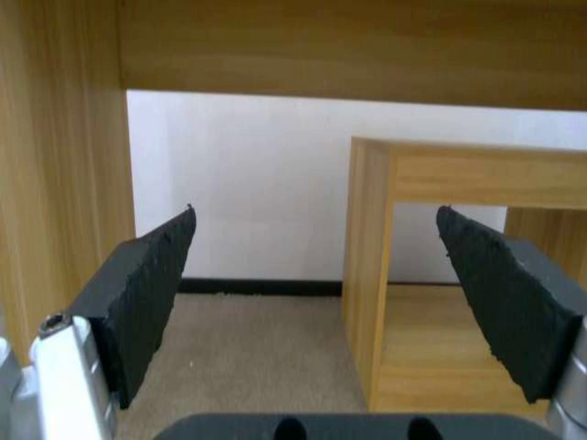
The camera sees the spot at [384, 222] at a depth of 24.4 in.
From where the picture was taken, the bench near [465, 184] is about 23.6 in away.
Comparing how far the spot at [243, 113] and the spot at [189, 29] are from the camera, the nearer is the spot at [189, 29].
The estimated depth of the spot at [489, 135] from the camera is 42.1 in.
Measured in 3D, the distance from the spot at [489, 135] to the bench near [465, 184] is 24.3 in.
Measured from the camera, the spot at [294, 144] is 41.8 in away.
